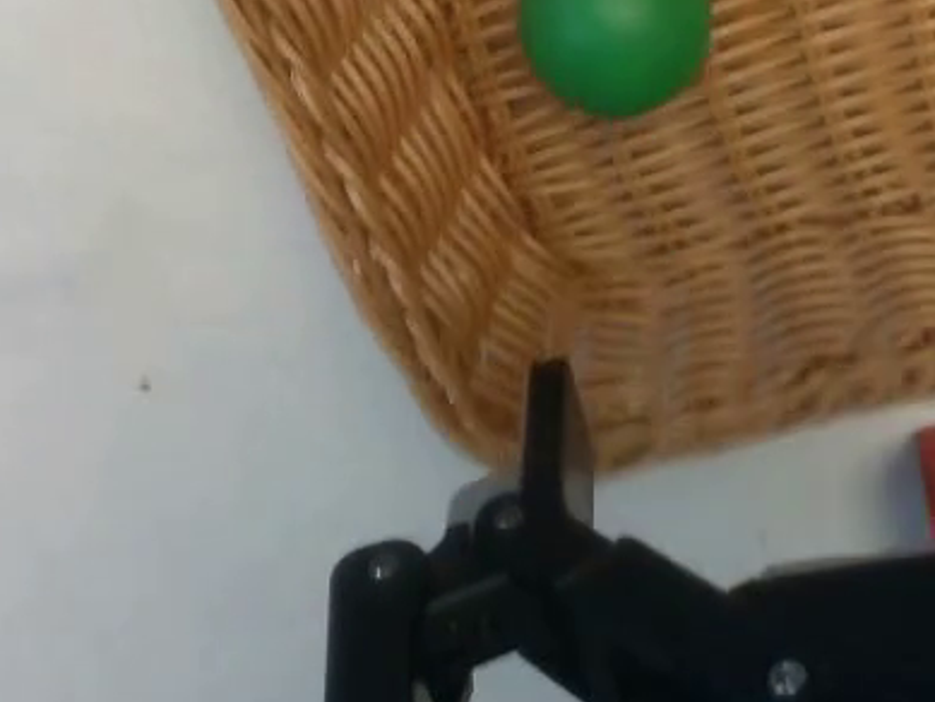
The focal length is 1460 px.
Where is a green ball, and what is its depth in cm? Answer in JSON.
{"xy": [616, 22], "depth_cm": 31.3}
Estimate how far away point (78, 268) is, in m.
0.411
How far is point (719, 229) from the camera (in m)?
0.379
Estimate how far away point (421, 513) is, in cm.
44.9
